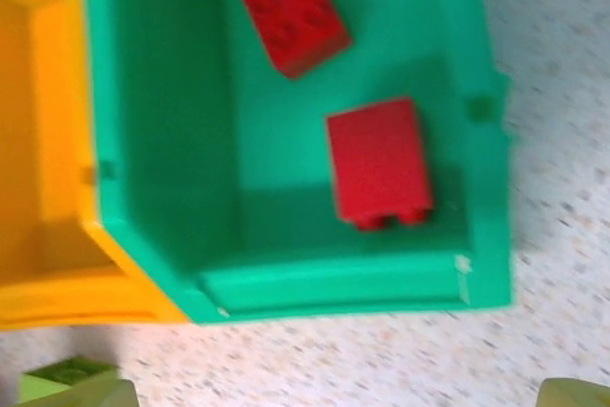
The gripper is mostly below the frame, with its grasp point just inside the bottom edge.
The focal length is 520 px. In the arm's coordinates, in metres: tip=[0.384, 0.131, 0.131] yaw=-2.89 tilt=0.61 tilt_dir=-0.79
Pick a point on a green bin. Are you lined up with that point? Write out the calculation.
Green bin: at (213, 175)
Going straight down, the gripper lands at: (433, 315)
Offset right in the image ≈ -0.084 m
Offset up in the image ≈ 0.057 m
Image right, in the arm's axes = (cos(yaw), sin(yaw)) = (cos(-2.89), sin(-2.89)) = (-0.969, -0.249)
Image up, in the arm's axes = (-sin(yaw), cos(yaw)) = (0.249, -0.969)
Move = offset right × image right + offset up × image up = -0.084 × (-0.969, -0.249) + 0.057 × (0.249, -0.969) = (0.096, -0.034) m
New position = tip + move = (0.384, 0.131) + (0.096, -0.034) = (0.480, 0.097) m
Length of the move = √(0.096² + (-0.034)²) = 0.102 m
Lined up (within 0.02 m)? 0.102 ≥ 0.02, so no
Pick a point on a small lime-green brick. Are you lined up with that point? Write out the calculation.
Small lime-green brick: at (49, 379)
Going straight down, the gripper lands at: (433, 315)
Offset right in the image ≈ -0.174 m
Offset up in the image ≈ -0.033 m
Image right, in the arm's axes = (cos(yaw), sin(yaw)) = (cos(-2.89), sin(-2.89)) = (-0.969, -0.249)
Image up, in the arm's axes = (-sin(yaw), cos(yaw)) = (0.249, -0.969)
Move = offset right × image right + offset up × image up = -0.174 × (-0.969, -0.249) + (-0.033) × (0.249, -0.969) = (0.160, 0.075) m
New position = tip + move = (0.384, 0.131) + (0.160, 0.075) = (0.544, 0.206) m
Length of the move = √(0.160² + 0.075²) = 0.177 m
Lined up (within 0.02 m)? 0.177 ≥ 0.02, so no
